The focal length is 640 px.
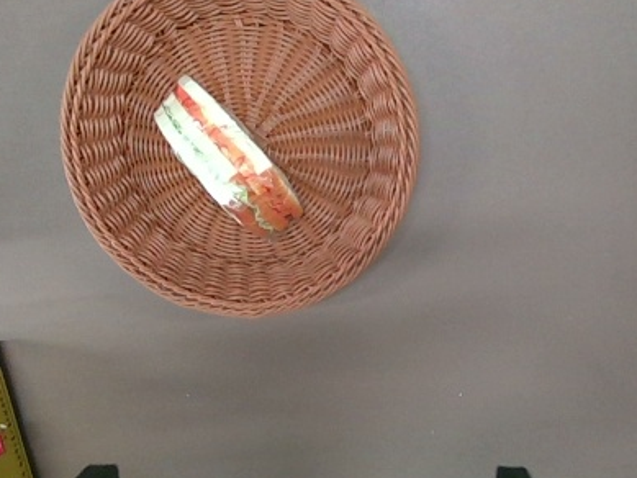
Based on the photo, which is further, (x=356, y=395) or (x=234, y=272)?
(x=356, y=395)

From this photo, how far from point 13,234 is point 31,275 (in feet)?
0.136

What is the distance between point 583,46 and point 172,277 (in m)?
0.413

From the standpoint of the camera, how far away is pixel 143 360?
63.6 centimetres

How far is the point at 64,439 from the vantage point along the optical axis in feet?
2.161

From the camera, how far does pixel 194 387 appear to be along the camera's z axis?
64.0 centimetres

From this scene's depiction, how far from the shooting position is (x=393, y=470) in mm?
649

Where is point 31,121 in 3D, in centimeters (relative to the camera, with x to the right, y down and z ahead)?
(-25.6, -10.4, 59.1)

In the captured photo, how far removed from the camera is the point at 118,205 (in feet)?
1.860

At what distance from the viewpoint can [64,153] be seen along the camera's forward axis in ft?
1.758

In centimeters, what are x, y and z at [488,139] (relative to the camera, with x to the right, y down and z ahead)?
(15.5, -8.9, 57.2)

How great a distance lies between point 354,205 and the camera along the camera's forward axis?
0.576 metres

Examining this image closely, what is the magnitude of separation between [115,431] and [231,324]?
6.71 inches

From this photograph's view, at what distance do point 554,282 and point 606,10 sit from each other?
24.7 centimetres

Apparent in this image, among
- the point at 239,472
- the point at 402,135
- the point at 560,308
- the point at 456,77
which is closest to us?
the point at 402,135

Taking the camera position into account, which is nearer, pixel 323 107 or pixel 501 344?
pixel 323 107

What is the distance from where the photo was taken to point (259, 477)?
0.659m

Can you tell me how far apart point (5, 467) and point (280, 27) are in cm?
48.1

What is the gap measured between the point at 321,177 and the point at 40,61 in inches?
10.47

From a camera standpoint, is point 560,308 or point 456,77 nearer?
point 456,77

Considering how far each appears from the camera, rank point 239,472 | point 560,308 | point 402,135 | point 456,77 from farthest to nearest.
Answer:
point 239,472, point 560,308, point 456,77, point 402,135

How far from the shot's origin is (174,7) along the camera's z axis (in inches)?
20.95

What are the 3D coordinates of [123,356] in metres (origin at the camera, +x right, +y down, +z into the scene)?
(-0.192, 0.117, 0.636)
